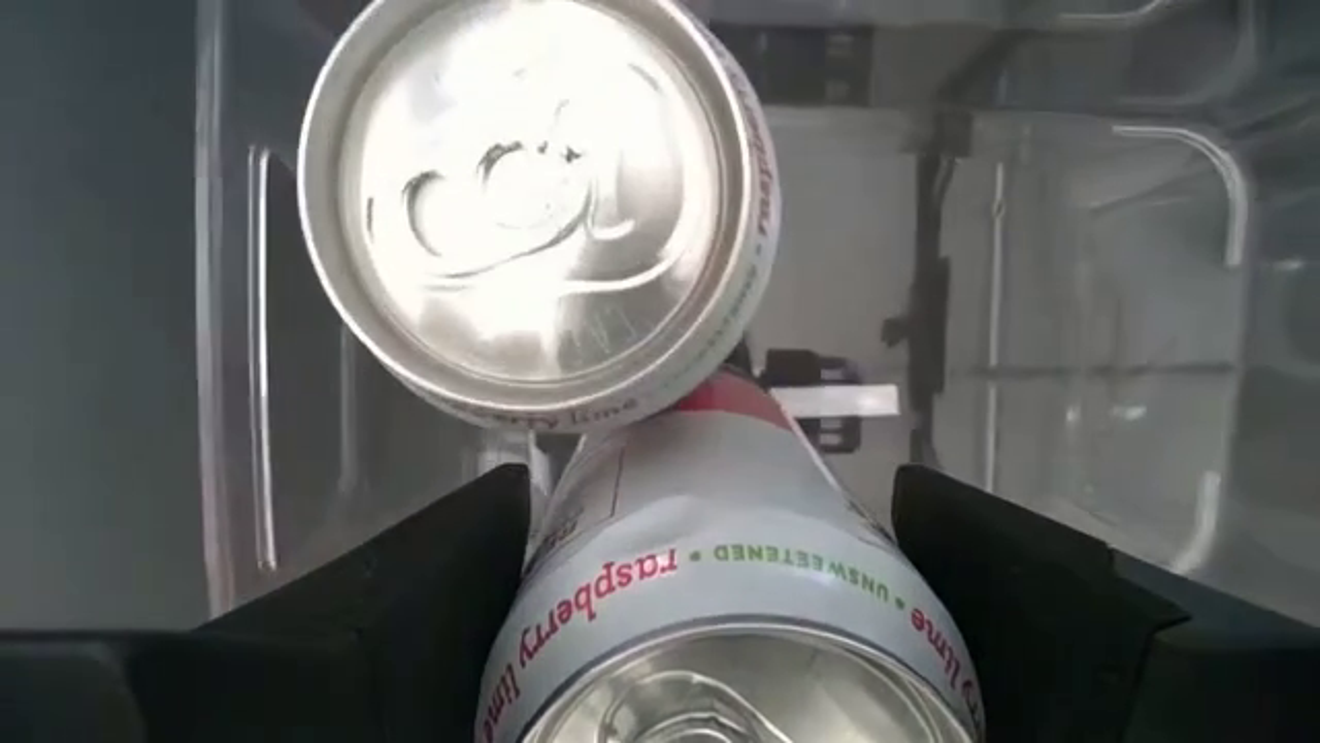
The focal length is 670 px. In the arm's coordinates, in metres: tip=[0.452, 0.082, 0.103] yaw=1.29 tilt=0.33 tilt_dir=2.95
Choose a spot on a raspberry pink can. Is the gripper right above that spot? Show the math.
Raspberry pink can: at (712, 599)
Going straight down, the gripper lands at: (727, 493)
Offset right in the image ≈ -0.004 m
Offset up in the image ≈ -0.001 m
Image right, in the arm's axes = (cos(yaw), sin(yaw)) = (cos(1.29), sin(1.29)) = (0.277, 0.961)
Image up, in the arm's axes = (-sin(yaw), cos(yaw)) = (-0.961, 0.277)
Move = offset right * image right + offset up * image up = -0.004 * (0.277, 0.961) + (-0.001) * (-0.961, 0.277) = (0.000, -0.004) m
Target = tip + move = (0.452, 0.082) + (0.000, -0.004) = (0.452, 0.078) m
Length of the move = sqrt(0.000^2 + (-0.004)^2) = 0.004 m
Lined up (within 0.02 m)? 0.004 < 0.02, so yes
